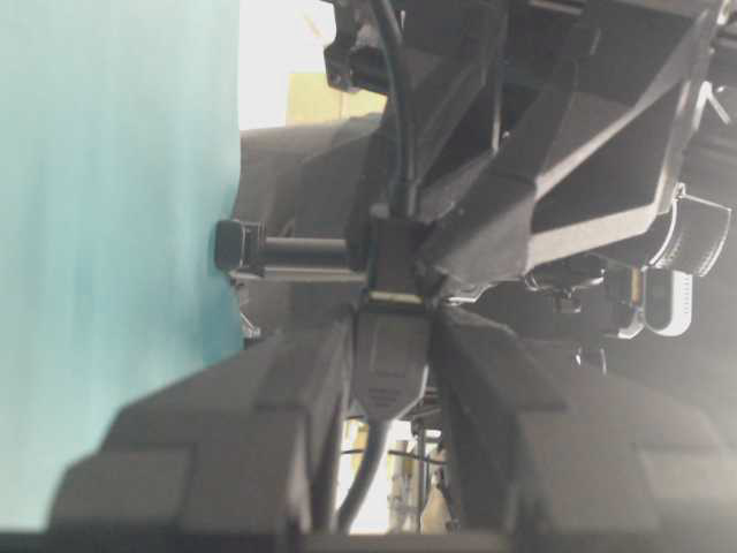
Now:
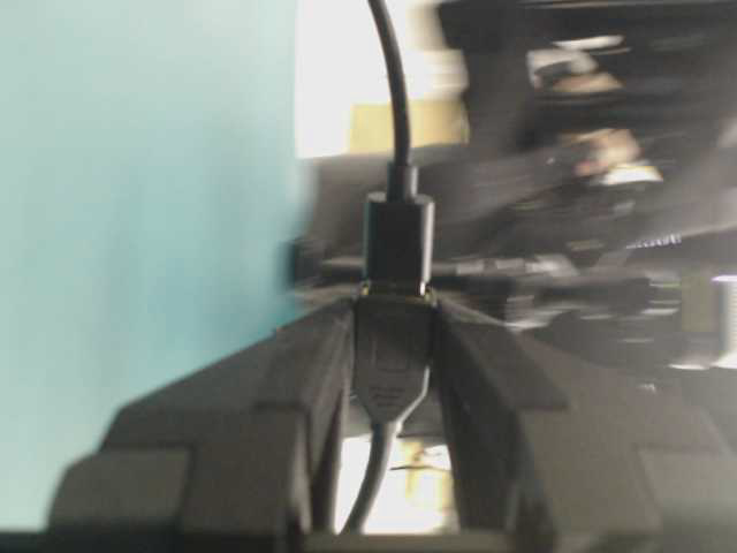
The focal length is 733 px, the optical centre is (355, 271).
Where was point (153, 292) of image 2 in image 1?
[71, 286]
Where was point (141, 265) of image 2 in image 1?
[55, 258]
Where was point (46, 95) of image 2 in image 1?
out of view
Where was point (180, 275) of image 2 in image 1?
[101, 267]
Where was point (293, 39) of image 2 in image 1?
[215, 15]
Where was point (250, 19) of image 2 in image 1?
out of view
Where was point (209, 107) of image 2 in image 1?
[124, 89]
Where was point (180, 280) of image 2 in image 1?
[101, 272]
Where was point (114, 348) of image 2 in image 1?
[29, 347]
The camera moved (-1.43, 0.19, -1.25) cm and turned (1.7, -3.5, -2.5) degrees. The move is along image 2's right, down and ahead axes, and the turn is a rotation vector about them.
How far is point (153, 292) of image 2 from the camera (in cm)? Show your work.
In image 1: (71, 286)
Lens distortion: small
With the camera's turn undone = (71, 286) rotated by (-1.7, 3.5, 2.5) degrees = (120, 296)
Parallax in x = 120 - 153 = -33 px
Pixels from centre = 120 - 355 = -235 px
Depth = (focal length * move right - pixels from centre * move ahead) / parallax = (733 * (-1.43) - (-235) * (-1.25)) / (-33) = (-1048.19 - 293.75) / (-33) = -1341.94 / (-33) = 40.7 cm
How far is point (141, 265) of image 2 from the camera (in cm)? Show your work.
In image 1: (55, 258)
Lens distortion: small
With the camera's turn undone = (55, 258) rotated by (-1.7, 3.5, 2.5) degrees = (107, 268)
Parallax in x = 107 - 141 = -34 px
Pixels from centre = 107 - 355 = -248 px
Depth = (focal length * move right - pixels from centre * move ahead) / parallax = (733 * (-1.43) - (-248) * (-1.25)) / (-34) = (-1048.19 - 310) / (-34) = -1358.19 / (-34) = 39.9 cm
